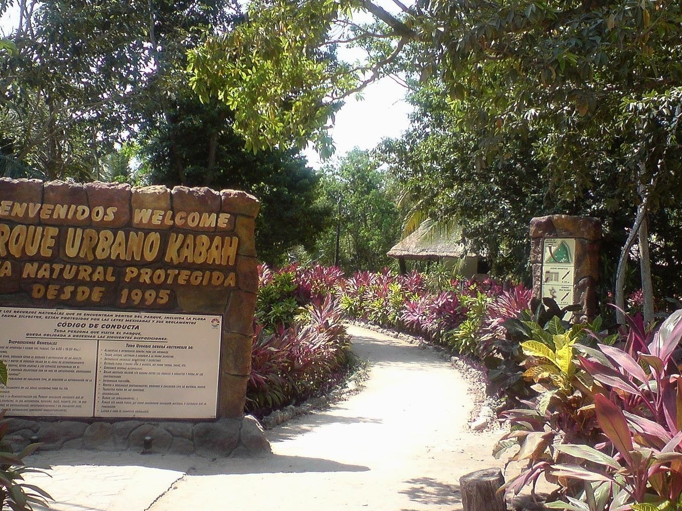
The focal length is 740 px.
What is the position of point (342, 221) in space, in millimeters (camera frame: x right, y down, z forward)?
(100, -2020, 43988)

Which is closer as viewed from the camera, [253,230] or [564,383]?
[564,383]

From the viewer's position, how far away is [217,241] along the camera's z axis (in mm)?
6990

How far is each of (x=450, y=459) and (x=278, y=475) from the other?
187 centimetres

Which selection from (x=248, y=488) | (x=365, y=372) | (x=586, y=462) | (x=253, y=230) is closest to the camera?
(x=586, y=462)

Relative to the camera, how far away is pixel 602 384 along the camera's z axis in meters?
4.14

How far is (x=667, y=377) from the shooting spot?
3621mm

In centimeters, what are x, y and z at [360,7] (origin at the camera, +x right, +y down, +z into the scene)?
(19, -234, 696)

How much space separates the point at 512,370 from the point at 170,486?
2.89 meters

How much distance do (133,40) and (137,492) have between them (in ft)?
31.7

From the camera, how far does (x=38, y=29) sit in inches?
460

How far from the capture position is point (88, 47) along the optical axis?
12.0 m

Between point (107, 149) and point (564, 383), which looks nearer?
point (564, 383)

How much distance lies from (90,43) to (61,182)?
19.3 feet

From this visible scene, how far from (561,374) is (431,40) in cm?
338

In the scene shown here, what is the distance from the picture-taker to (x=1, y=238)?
670 centimetres

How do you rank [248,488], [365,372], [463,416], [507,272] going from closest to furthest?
[248,488] → [463,416] → [365,372] → [507,272]

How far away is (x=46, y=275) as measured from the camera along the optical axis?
22.2 ft

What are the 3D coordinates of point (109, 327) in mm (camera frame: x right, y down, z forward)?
(-2137, 663, 6834)

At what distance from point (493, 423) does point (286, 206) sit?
12.3 metres

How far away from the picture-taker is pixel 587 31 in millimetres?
5850

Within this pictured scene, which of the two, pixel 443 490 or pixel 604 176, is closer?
pixel 443 490

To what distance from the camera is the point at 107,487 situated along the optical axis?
17.9 feet
